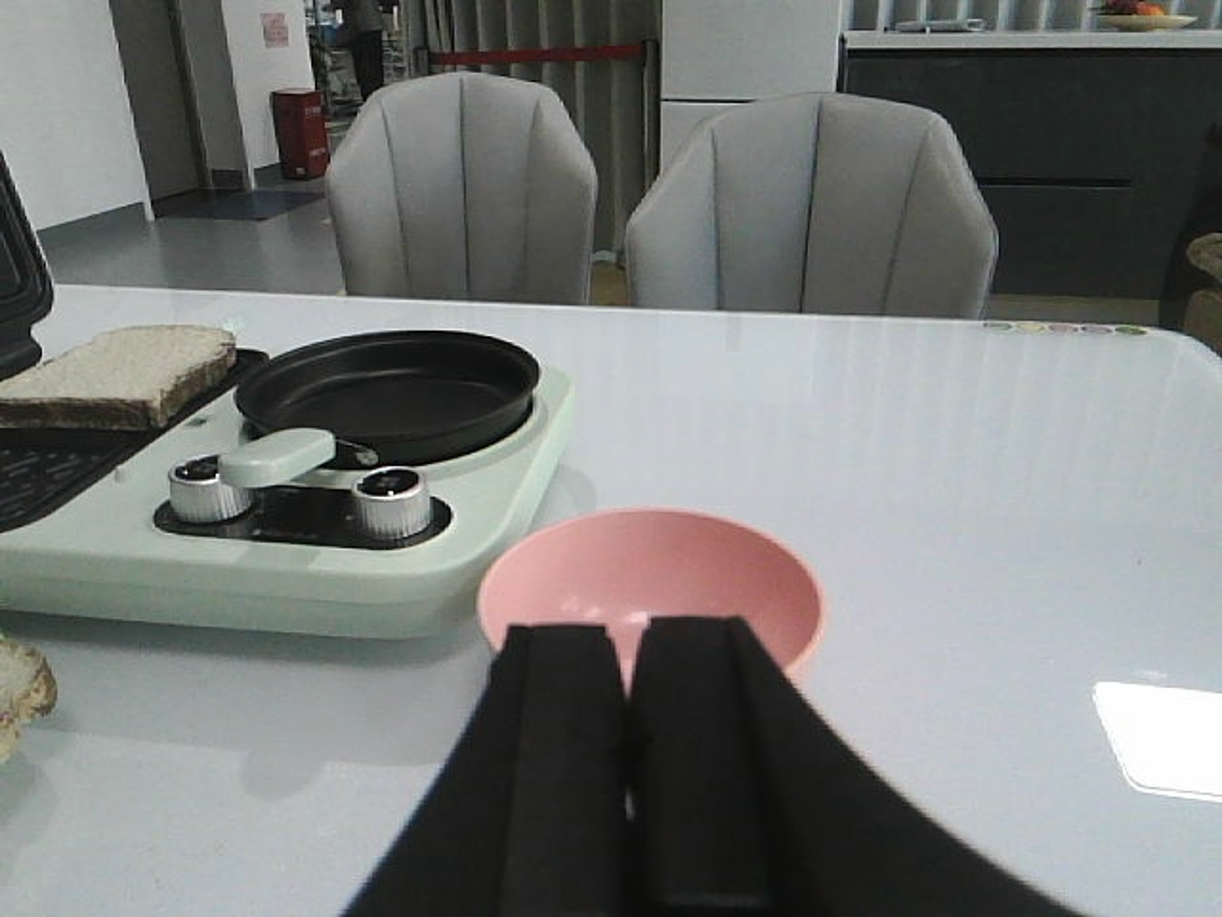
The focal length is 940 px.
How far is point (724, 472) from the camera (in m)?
0.586
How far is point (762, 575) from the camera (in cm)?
39.5
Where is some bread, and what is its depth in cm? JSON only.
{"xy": [134, 377], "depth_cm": 53.4}
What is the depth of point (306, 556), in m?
0.389
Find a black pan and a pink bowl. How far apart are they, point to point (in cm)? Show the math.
Black pan: pixel (401, 396), depth ≈ 55.8 cm
Pink bowl: pixel (617, 568), depth ≈ 41.3 cm
Offset in the image plane ≈ 15.0 cm
Depth offset = 55.8 - 41.3 = 14.5 cm
Straight-line distance = √(offset in the image plane² + depth offset²) = √(15.0² + 14.5²) = 20.9 cm
